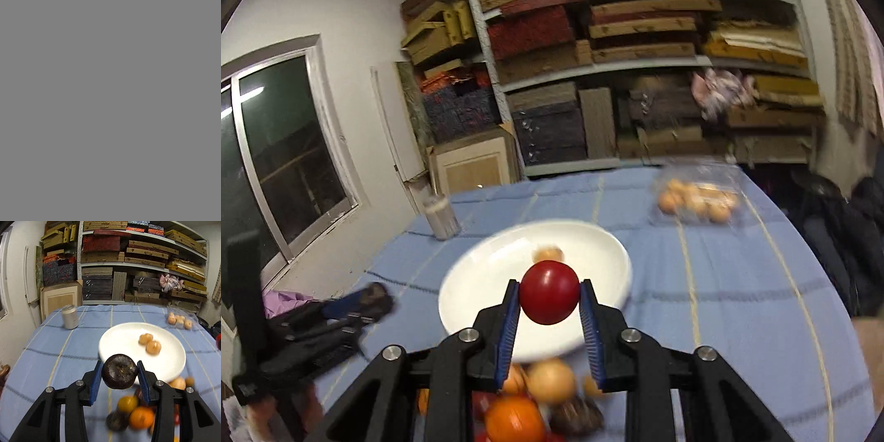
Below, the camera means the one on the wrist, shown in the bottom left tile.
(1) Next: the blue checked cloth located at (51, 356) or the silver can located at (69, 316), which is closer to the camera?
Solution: The blue checked cloth
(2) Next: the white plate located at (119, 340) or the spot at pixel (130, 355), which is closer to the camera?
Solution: The spot at pixel (130, 355)
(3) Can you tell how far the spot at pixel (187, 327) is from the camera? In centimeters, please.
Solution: Roughly 41.7 centimeters
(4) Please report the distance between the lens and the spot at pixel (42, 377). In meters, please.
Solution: Roughly 0.220 meters
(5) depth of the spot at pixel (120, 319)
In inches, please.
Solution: Roughly 18.9 inches
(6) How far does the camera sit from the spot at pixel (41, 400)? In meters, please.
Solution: Roughly 0.050 meters
